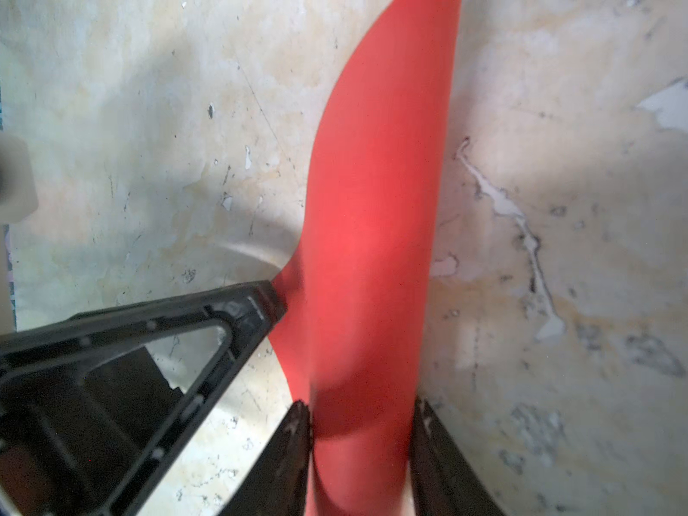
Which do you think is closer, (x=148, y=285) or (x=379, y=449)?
(x=379, y=449)

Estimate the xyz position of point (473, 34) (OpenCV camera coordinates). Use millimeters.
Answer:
(33, -54, 73)

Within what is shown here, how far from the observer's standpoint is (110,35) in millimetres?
168

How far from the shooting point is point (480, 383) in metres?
0.077

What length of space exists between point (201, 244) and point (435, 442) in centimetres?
12.1

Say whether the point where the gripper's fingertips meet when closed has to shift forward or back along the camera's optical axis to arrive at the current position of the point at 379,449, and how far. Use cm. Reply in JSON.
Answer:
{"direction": "back", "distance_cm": 1.9}

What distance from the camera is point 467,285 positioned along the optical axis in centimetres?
7.8

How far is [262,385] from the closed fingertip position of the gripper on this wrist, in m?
0.045

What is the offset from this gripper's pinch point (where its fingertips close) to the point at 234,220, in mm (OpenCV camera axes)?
(-49, -64, 27)

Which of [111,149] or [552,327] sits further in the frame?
[111,149]

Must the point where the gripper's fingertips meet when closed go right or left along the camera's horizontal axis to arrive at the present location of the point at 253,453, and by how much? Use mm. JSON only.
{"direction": "left", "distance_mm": 42}

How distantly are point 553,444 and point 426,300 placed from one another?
0.044m

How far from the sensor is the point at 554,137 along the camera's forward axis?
0.218 feet

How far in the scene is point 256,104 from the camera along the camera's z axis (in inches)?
4.41

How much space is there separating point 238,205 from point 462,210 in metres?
0.088

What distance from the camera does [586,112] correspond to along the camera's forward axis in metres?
0.063

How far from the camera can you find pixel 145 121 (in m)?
0.154

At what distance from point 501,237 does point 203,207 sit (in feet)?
0.402

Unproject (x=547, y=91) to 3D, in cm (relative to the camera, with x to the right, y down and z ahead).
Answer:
(4.8, -3.7, 6.6)

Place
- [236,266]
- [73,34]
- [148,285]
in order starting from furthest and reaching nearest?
1. [73,34]
2. [148,285]
3. [236,266]

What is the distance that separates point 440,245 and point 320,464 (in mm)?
67

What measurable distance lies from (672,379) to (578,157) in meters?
0.049

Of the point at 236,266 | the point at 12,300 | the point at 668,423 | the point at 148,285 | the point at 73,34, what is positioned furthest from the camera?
the point at 12,300

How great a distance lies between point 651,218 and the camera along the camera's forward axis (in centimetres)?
5.9

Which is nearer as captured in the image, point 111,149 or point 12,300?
point 111,149

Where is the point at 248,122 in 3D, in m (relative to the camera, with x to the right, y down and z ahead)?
(-0.038, -0.051, 0.115)

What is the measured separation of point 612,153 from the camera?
62mm
